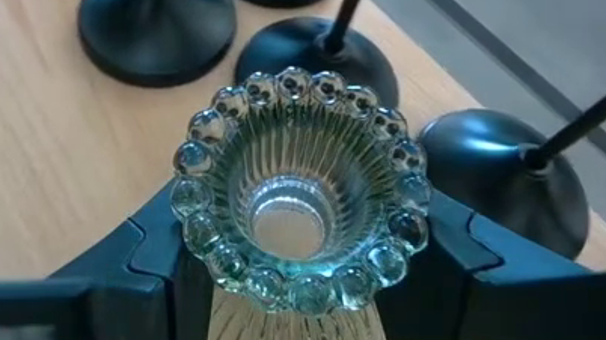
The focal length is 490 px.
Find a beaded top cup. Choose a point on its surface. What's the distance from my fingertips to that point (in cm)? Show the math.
Where the fingertips would meet: pixel (296, 181), depth ≈ 10.9 cm
Beaded top cup: pixel (302, 193), depth ≈ 9.6 cm
Forward = object depth - fingertip depth = 9.6 - 10.9 = -1.3 cm
Right of the fingertips ≈ 0.0 cm
Down from the fingertips ≈ 0.0 cm
Distance = √(forward² + right² + down²) = √((-1.3)² + 0.0² + 0.0²) = 1.3 cm
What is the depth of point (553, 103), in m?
1.49
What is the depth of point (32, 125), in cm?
18.6
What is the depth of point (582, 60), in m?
1.60
